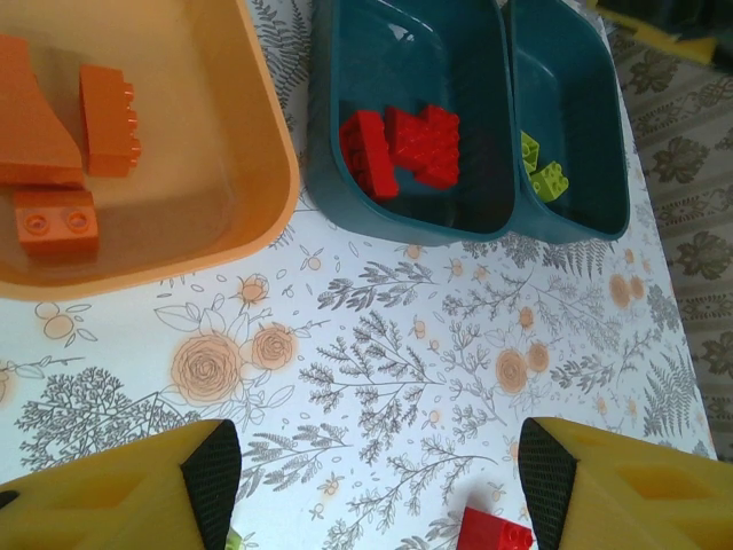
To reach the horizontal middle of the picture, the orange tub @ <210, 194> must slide right.
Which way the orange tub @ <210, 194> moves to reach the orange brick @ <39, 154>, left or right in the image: left.
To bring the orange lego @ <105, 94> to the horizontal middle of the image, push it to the right.
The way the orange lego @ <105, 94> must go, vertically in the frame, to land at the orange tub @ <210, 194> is down.
